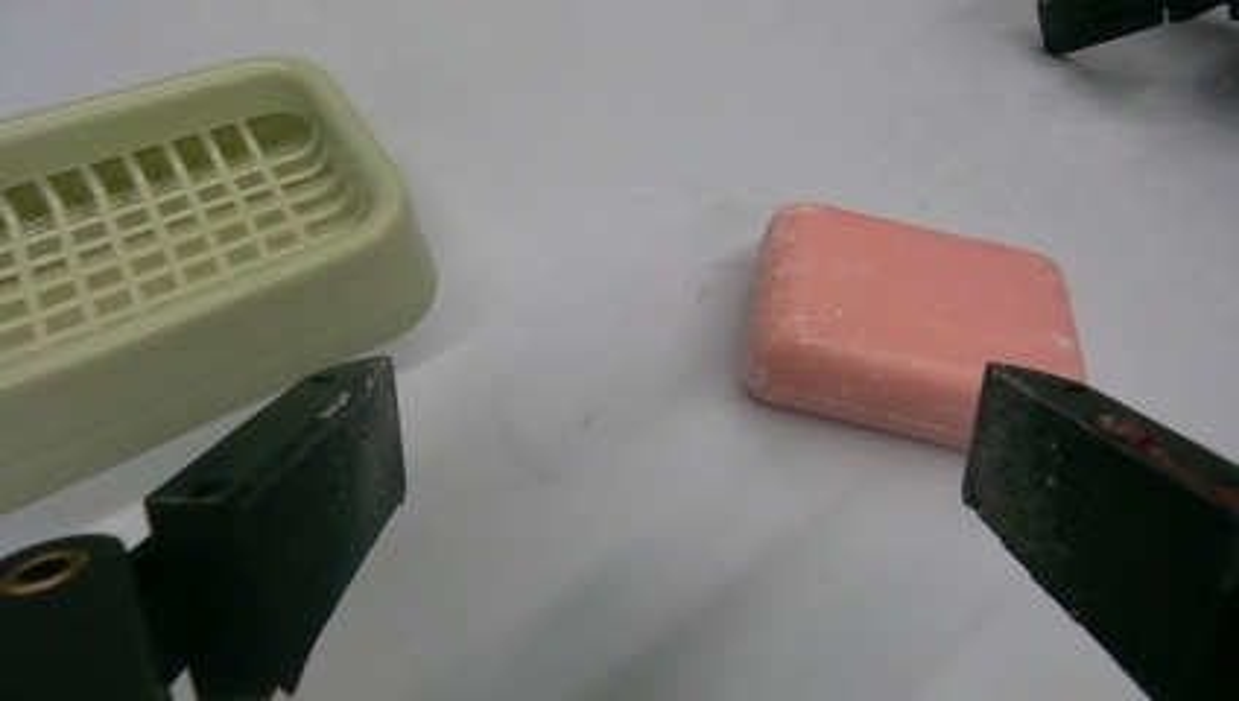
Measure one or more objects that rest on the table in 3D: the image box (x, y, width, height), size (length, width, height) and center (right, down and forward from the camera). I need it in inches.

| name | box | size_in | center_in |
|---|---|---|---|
| pink soap bar | [742, 204, 342, 246] | [2.9, 2.0, 1.2] | [2.7, -0.1, 6.3] |

